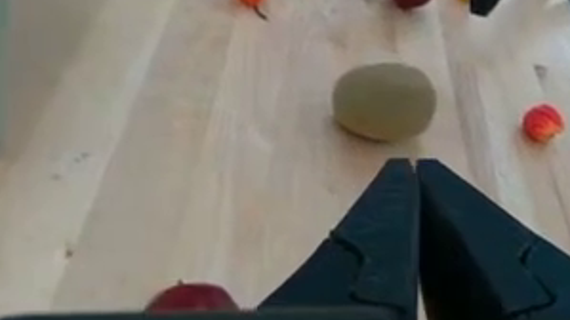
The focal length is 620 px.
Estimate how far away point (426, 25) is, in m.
0.58
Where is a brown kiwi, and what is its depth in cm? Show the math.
Pixel: (382, 92)
Endpoints: (334, 102), (435, 102)
Apparent size = 435 - 334 = 101 px
Actual size ≈ 7.0 cm
Depth = focal length * actual size / apparent size = 620 * 7.0 / 101 = 43.0 cm
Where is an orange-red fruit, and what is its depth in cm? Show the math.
Pixel: (208, 292)
Endpoints: (153, 298), (231, 298)
Apparent size = 231 - 153 = 78 px
Actual size ≈ 3.4 cm
Depth = focal length * actual size / apparent size = 620 * 3.4 / 78 = 27.0 cm
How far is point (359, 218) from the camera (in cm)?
8.1
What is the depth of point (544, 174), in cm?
47.5
